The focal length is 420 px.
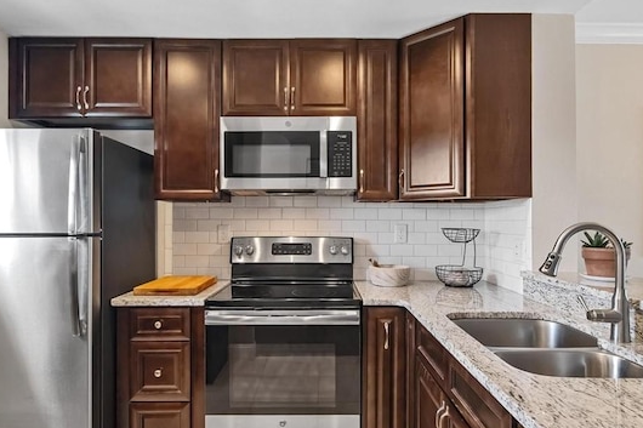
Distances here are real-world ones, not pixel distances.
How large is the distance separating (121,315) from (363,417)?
4.17 feet

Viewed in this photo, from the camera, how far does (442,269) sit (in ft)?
7.94

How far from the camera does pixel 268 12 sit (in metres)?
2.04

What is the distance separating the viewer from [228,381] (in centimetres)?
204

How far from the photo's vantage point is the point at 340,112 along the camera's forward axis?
7.68 feet

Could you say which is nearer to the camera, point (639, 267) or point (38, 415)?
point (38, 415)

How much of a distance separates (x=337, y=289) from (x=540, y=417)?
63.8 inches

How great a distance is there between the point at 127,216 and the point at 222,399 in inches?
40.8

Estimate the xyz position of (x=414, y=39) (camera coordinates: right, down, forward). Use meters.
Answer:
(0.50, -0.95, 2.27)

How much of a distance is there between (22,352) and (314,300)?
1.30 m

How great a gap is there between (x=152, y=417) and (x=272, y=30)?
2056 mm

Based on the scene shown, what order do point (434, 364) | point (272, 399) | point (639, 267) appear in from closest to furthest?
point (434, 364) < point (272, 399) < point (639, 267)

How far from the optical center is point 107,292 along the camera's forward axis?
6.52ft

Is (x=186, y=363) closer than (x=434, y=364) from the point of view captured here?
No

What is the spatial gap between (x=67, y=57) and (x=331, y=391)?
2.27m

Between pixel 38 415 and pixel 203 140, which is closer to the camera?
pixel 38 415

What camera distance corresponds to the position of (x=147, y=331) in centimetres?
206

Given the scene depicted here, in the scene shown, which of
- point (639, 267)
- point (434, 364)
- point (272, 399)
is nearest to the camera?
point (434, 364)

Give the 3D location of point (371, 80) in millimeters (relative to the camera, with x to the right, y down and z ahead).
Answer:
(281, -743, 2340)

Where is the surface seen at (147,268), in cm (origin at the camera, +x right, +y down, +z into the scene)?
(-102, 32, 249)

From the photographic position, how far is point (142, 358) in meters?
2.06

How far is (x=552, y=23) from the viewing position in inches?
80.7

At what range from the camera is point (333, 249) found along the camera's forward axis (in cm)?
260
